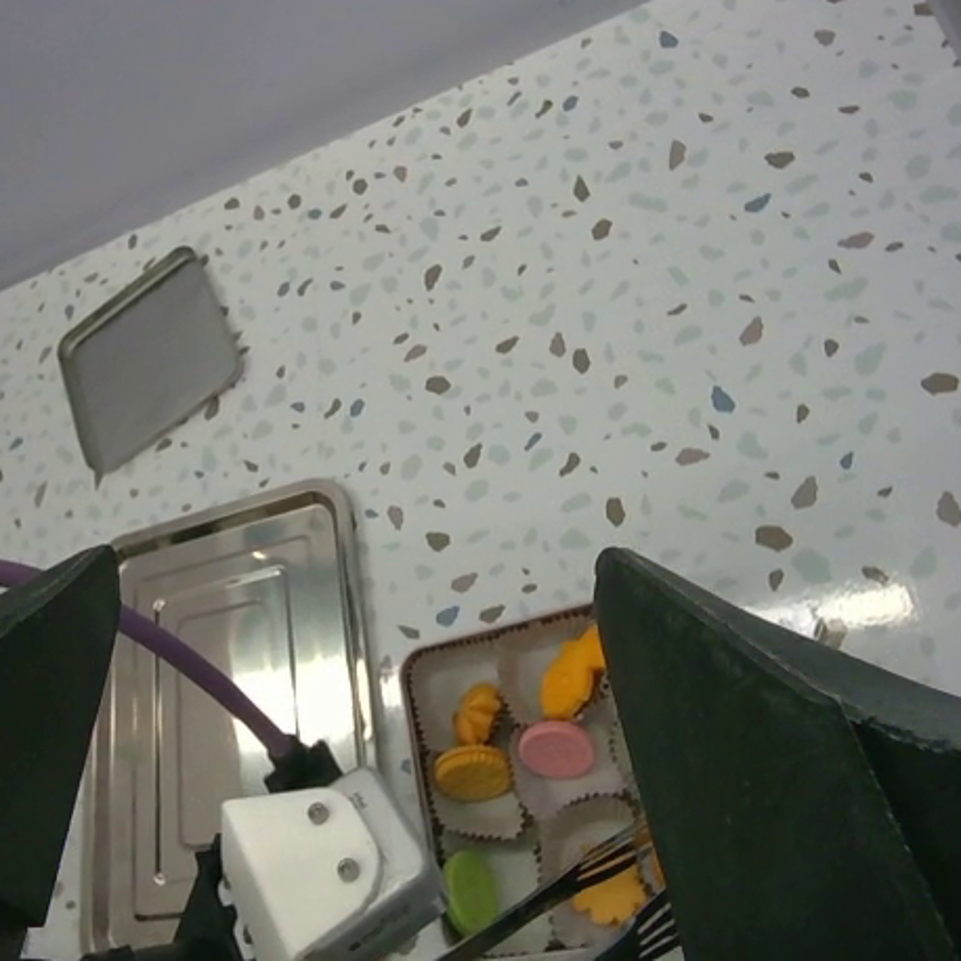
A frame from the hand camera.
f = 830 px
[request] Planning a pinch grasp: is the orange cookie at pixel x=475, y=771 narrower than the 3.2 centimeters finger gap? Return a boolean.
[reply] false
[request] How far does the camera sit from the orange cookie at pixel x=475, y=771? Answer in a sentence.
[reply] Along the camera's viewing axis, the orange cookie at pixel x=475, y=771 is 49.8 centimeters out.
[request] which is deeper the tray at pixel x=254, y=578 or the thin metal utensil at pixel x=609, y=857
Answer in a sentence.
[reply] From the camera's viewpoint, the farther of the tray at pixel x=254, y=578 and the thin metal utensil at pixel x=609, y=857 is the tray.
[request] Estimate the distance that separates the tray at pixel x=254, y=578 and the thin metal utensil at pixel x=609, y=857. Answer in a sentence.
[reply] Measured point to point, the tray at pixel x=254, y=578 and the thin metal utensil at pixel x=609, y=857 are 33.1 centimeters apart.
